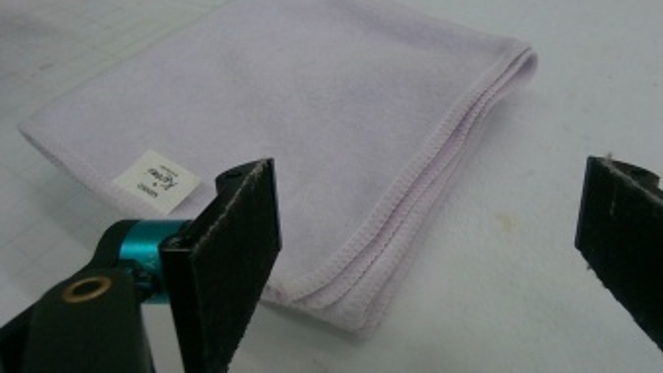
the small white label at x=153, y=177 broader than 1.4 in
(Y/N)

N

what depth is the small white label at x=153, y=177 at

It's about 16.1 cm away.

